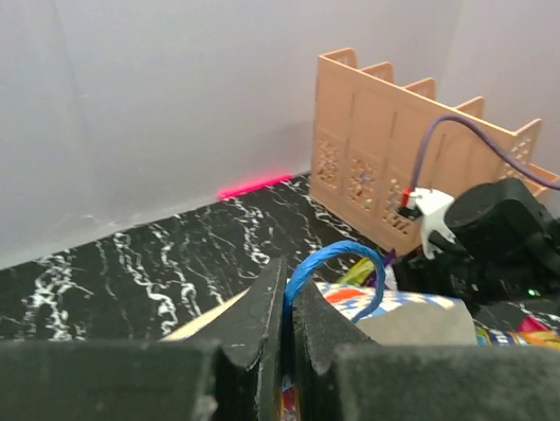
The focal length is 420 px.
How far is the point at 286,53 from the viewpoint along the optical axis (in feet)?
2.45

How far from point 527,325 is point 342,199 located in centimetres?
34.8

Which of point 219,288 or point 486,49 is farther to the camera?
point 486,49

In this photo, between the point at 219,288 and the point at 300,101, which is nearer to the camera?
the point at 219,288

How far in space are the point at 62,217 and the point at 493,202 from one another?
0.64m

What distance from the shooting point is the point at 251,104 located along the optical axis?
76.2 cm

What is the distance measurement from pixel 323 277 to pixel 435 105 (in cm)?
30.1

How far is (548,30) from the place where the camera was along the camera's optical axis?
0.73 m

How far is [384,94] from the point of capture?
57.8cm

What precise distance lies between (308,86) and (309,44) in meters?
0.08

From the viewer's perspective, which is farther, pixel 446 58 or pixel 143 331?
pixel 446 58

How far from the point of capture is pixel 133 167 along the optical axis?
2.320ft

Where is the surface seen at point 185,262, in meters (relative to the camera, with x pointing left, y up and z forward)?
(0.152, -0.084, 0.675)

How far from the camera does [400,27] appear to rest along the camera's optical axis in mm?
842

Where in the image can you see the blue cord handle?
(338, 266)

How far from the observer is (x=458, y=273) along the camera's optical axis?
407mm

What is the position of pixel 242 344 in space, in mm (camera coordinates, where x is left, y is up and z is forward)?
(7, -25, 78)

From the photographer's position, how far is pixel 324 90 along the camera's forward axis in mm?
671
